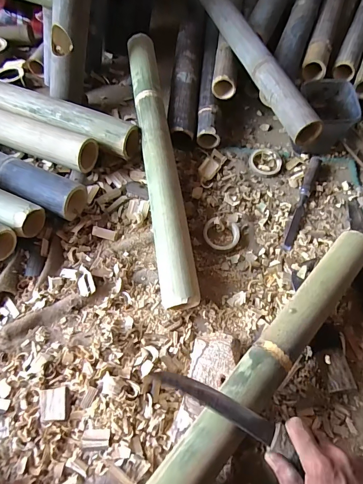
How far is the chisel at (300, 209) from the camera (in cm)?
69.0
